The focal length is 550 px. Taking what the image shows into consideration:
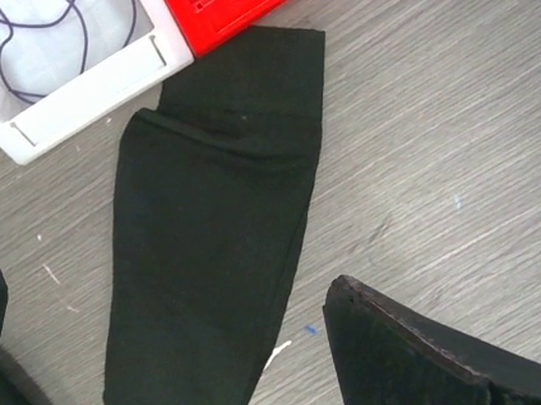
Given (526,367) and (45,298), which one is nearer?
(526,367)

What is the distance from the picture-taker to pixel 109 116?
33.9 centimetres

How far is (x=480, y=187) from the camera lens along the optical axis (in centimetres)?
34.7

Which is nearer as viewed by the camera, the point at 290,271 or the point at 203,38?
the point at 203,38

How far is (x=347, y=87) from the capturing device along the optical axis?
344mm

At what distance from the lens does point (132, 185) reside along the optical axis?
1.080 ft

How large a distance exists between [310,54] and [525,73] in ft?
0.405

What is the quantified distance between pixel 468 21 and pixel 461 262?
0.141 metres

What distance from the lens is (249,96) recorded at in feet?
1.076

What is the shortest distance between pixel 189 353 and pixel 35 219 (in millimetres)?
131

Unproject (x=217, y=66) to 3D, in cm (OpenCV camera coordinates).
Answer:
(-3.2, -8.0, 32.8)

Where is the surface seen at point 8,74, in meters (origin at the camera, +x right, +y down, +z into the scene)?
(-0.167, -0.082, 0.331)

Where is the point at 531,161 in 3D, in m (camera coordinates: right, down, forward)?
(0.147, -0.023, 0.348)

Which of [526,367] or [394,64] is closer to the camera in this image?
[526,367]

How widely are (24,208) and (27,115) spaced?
2.83 inches

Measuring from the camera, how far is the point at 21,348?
33.5 centimetres

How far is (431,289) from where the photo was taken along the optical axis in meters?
0.345

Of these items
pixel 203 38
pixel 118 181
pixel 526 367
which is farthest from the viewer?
pixel 118 181

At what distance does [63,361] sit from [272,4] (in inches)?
9.88

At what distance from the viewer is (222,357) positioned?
0.327 m

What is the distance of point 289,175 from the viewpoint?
0.331m

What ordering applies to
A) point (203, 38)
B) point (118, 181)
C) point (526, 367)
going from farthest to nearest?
point (118, 181) > point (203, 38) > point (526, 367)

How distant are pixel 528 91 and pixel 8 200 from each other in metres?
0.322
